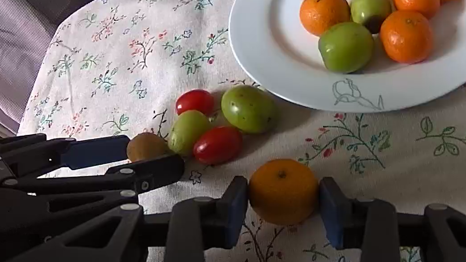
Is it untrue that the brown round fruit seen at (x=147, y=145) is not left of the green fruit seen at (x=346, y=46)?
Yes.
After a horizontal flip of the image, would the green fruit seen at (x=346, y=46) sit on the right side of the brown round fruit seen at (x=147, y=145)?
No.
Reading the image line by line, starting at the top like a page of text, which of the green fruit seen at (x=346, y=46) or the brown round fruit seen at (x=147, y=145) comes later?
The brown round fruit.
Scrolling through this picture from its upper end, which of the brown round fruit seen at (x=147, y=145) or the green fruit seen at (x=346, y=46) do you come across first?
The green fruit.
